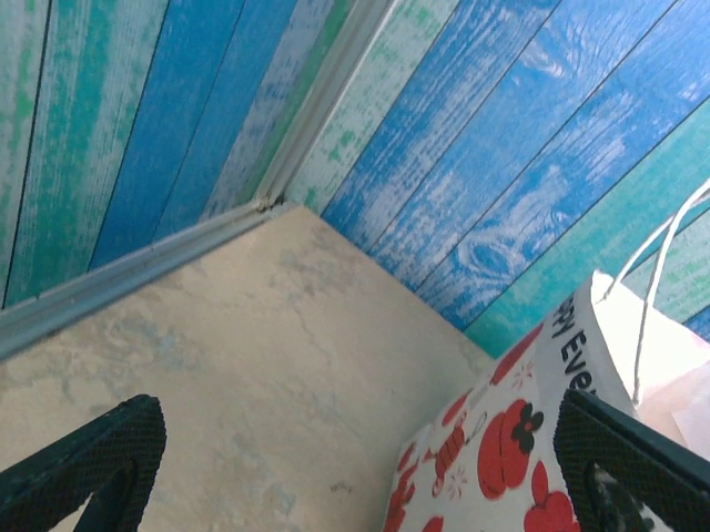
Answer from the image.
Only counting the approach direction, the bag at (479, 470) is forward of the fingertip plane by 0.10 meters.
The bag at (479, 470) lies to the gripper's right.
In image space, the end effector points at the bag at (479, 470) after moving down.
